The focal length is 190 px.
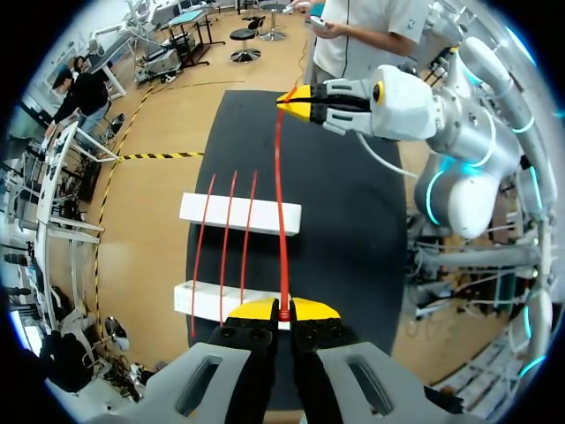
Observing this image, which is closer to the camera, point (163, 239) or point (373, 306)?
point (373, 306)

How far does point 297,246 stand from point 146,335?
163.9 centimetres

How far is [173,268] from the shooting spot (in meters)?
1.17

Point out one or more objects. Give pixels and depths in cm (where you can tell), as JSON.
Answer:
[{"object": "black mat", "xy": [353, 222], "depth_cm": 53.3}, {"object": "red strap", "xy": [280, 195]}]

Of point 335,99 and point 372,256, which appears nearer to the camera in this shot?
point 335,99

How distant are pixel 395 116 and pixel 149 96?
8.320 ft

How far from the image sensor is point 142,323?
104.8cm

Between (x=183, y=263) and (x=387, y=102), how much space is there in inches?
55.74

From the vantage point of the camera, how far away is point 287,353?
44.6 centimetres

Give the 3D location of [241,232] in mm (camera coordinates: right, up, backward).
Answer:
(-125, -39, -501)

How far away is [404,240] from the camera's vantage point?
1.768 feet

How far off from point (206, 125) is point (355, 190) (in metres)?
1.42

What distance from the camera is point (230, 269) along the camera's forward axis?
18.97 inches

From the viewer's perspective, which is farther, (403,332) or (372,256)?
(403,332)

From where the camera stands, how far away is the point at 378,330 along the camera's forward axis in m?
0.48

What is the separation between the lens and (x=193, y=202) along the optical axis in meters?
0.39

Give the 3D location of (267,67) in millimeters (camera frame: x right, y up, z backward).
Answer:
(-217, 1643, -1538)

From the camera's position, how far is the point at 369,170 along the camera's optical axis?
0.57m
